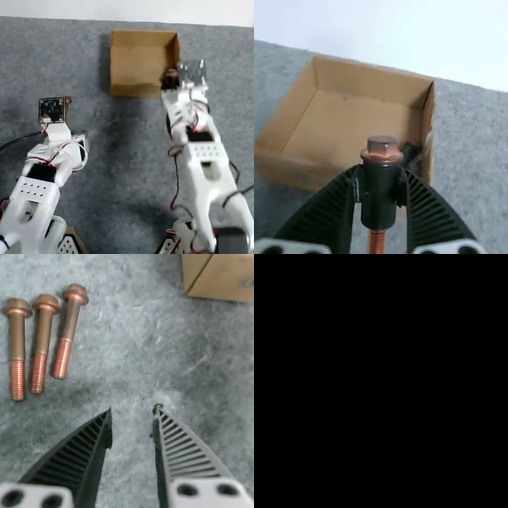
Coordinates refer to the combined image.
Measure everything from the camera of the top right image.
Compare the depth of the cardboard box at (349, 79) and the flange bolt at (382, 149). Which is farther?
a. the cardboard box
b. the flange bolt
a
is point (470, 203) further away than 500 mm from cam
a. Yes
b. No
b
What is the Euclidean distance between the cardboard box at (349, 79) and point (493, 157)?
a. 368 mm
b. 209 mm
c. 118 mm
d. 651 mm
b
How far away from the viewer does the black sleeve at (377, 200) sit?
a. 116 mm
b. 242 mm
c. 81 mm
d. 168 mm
a
